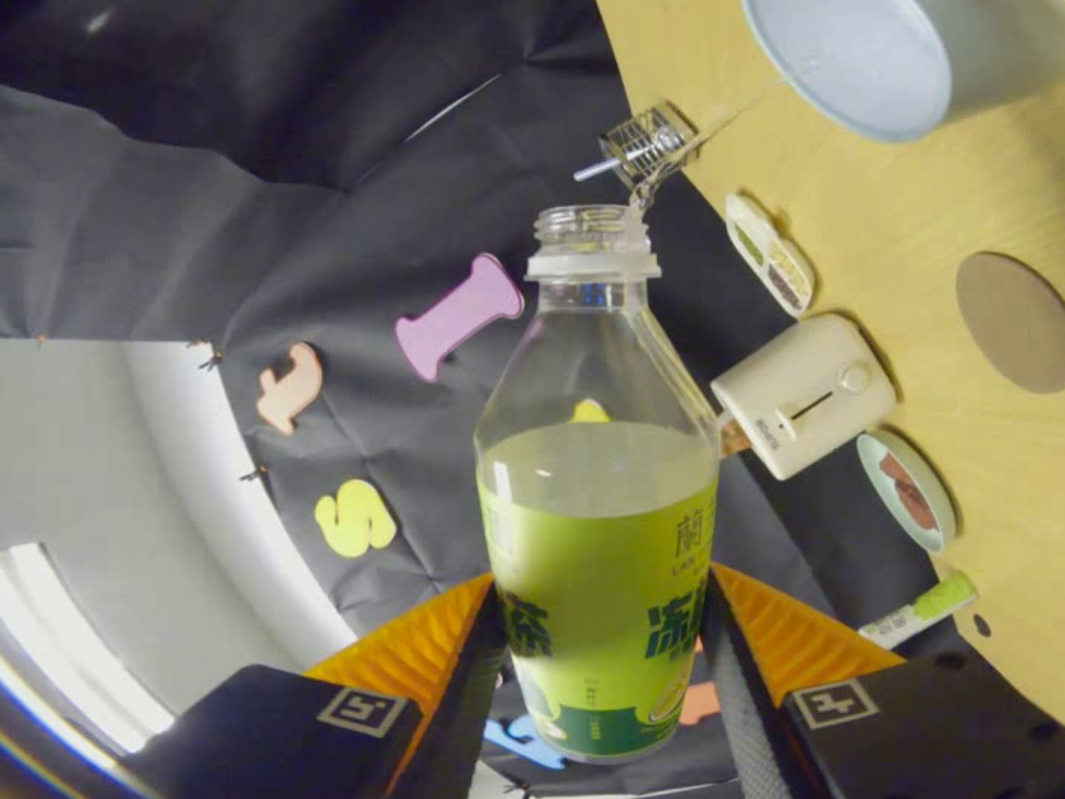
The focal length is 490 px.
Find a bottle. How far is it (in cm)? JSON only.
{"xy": [595, 441], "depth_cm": 9.9}
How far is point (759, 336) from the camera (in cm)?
74.8
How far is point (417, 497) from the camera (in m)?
0.981
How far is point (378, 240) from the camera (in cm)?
94.0
